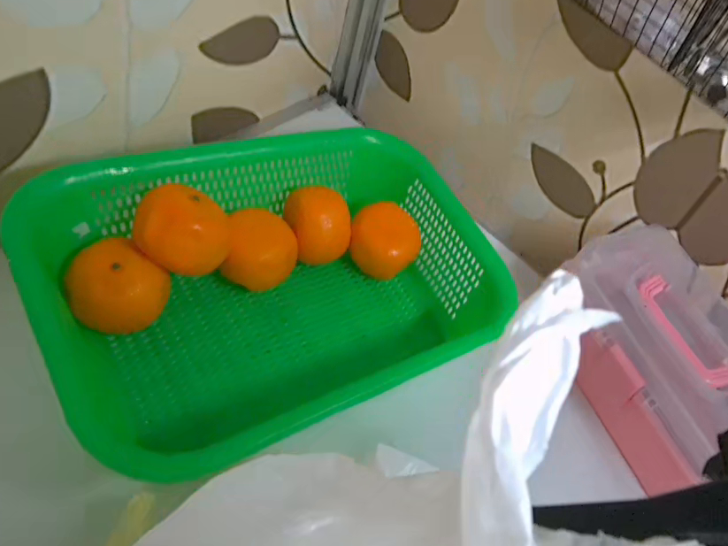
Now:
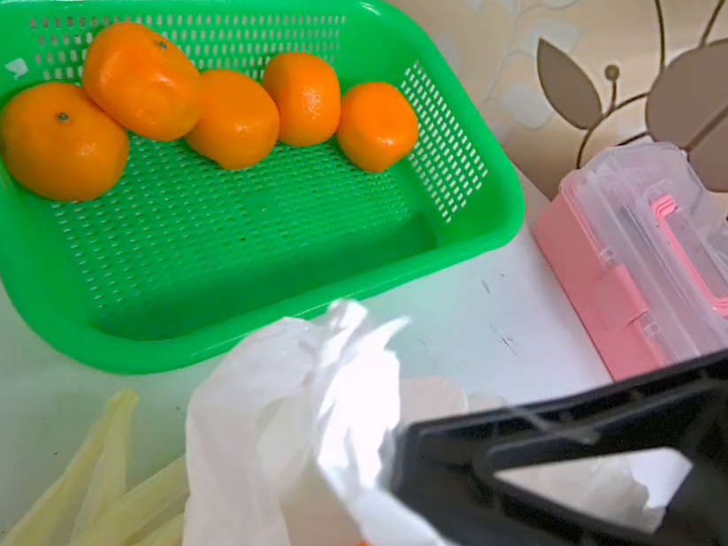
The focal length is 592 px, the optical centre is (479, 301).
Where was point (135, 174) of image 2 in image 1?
[176, 305]
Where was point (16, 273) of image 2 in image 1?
[75, 403]
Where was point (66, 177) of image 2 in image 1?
[119, 314]
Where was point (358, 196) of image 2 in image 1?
[371, 301]
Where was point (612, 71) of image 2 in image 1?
[599, 165]
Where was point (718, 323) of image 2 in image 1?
[711, 394]
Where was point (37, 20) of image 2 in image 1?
[96, 191]
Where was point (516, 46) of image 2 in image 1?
[512, 151]
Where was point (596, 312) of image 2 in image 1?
[599, 391]
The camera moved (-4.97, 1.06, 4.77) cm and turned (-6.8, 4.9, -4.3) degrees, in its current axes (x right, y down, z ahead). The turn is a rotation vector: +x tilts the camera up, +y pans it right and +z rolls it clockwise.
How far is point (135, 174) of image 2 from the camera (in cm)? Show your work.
Same point in image 1: (176, 305)
Lens distortion: small, but non-square pixels can throw off triangulation
Estimated depth ~ 45.6 cm
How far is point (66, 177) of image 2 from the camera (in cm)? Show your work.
Same point in image 1: (119, 314)
Lens distortion: small, but non-square pixels can throw off triangulation
Estimated depth ~ 39.5 cm
